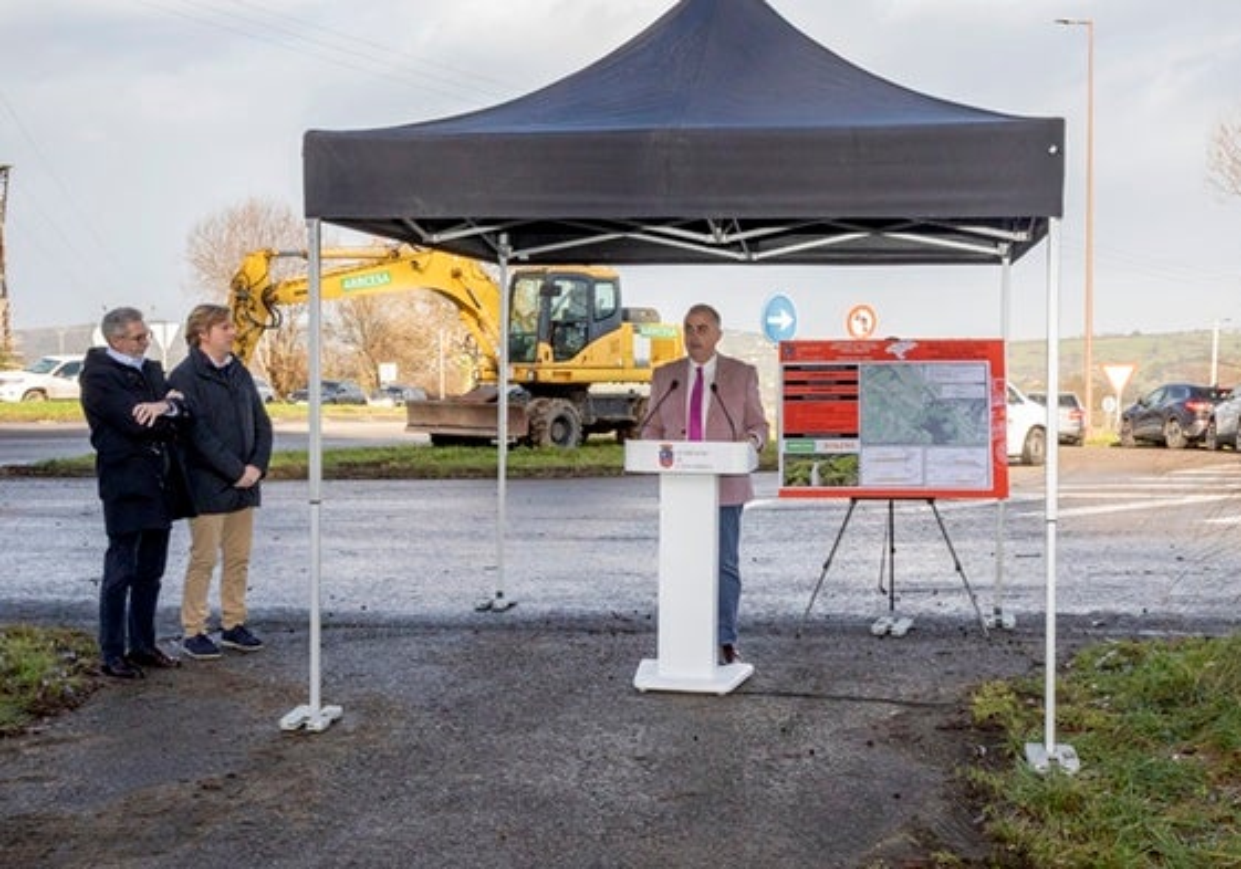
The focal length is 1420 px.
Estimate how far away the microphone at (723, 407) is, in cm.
767.2
